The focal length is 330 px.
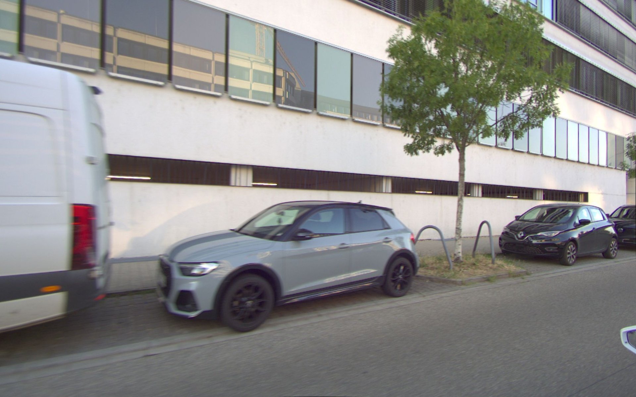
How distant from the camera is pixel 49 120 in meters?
2.88

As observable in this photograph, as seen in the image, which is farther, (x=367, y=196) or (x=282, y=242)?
(x=367, y=196)

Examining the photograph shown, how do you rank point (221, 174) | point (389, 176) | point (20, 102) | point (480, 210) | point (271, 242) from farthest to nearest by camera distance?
point (480, 210) → point (221, 174) → point (389, 176) → point (271, 242) → point (20, 102)

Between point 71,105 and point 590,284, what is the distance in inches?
336

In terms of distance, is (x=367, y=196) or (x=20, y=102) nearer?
(x=20, y=102)

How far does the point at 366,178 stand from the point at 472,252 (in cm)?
500

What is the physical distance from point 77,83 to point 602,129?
1097 inches

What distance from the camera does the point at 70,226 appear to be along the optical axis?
2.89 metres

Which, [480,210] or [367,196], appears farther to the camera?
[480,210]

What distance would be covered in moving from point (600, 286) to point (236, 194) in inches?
327

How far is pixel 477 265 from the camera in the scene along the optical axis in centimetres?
692

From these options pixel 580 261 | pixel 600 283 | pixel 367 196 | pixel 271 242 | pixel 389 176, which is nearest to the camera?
pixel 271 242

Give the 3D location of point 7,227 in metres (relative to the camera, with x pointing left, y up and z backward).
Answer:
(2.58, -0.21, -2.68)

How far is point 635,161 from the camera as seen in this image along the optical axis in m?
16.5

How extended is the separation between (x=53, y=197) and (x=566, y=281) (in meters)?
8.26

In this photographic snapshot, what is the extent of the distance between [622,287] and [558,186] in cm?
1504

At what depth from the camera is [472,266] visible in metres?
6.92

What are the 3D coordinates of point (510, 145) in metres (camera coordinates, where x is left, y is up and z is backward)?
(-9.39, 2.65, -16.07)

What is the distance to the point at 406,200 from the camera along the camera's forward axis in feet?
40.5

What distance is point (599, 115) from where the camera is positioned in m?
21.1

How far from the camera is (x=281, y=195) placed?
31.8 feet

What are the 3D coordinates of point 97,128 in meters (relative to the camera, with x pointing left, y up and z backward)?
(2.54, 0.80, -3.73)

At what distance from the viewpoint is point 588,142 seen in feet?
67.1
